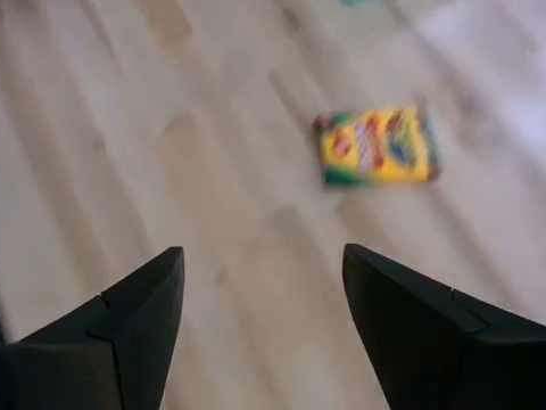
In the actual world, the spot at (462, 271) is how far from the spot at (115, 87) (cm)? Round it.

Close to 38 centimetres.

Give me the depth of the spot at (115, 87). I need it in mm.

I'd say 367 millimetres.

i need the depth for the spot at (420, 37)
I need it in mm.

Close to 415 millimetres.

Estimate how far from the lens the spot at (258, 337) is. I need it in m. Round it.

About 0.31 metres.

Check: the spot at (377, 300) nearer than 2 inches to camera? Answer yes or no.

No

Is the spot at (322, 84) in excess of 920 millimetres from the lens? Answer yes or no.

No

